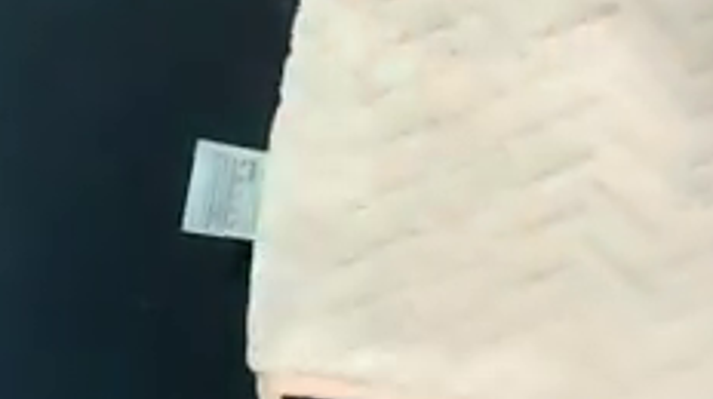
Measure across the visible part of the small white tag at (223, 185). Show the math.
Physical span: about 3.0 cm
Edges: (217, 234), (229, 146)
Span in the image = sqrt((229 - 217)^2 + (234 - 146)^2) = 89 px
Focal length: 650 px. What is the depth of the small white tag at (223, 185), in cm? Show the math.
Depth = focal length * physical span / span in the image = 650 * 3.0 / 89 = 21.9 cm
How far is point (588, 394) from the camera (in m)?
0.17
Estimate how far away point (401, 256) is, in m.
0.18
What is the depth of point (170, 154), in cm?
23.7
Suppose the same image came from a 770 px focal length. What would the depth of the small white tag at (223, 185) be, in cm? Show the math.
Depth = focal length * physical span / span in the image = 770 * 3.0 / 89 = 26.0 cm
